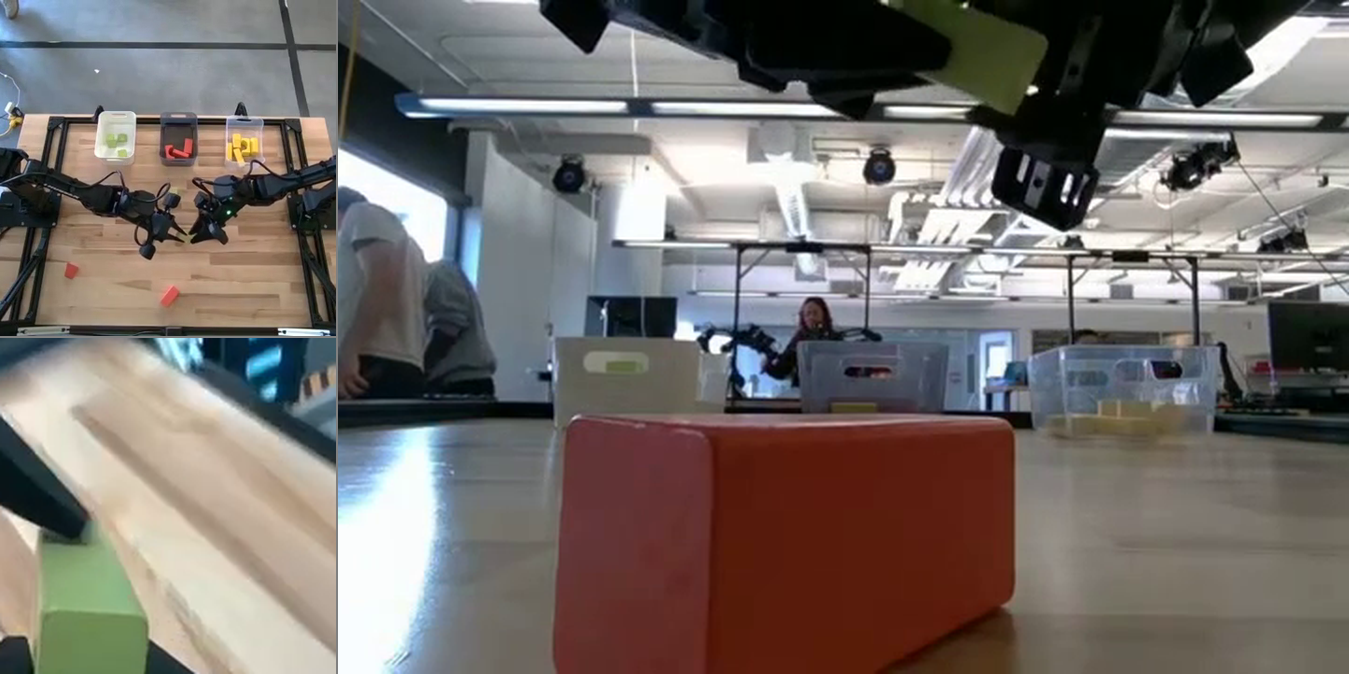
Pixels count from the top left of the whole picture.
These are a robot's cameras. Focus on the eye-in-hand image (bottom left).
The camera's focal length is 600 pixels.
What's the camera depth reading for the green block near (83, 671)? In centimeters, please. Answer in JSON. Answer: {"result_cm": 7.9}
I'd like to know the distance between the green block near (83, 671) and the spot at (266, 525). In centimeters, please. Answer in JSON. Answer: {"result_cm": 29.0}
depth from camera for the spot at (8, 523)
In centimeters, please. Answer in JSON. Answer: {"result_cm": 37.2}
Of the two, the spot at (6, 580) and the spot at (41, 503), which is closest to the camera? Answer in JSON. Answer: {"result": "spot at (41, 503)"}
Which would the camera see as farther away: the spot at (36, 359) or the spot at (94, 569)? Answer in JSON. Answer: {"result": "spot at (36, 359)"}
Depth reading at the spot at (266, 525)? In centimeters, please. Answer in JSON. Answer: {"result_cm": 36.1}
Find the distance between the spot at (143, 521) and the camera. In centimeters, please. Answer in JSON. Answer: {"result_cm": 36.8}
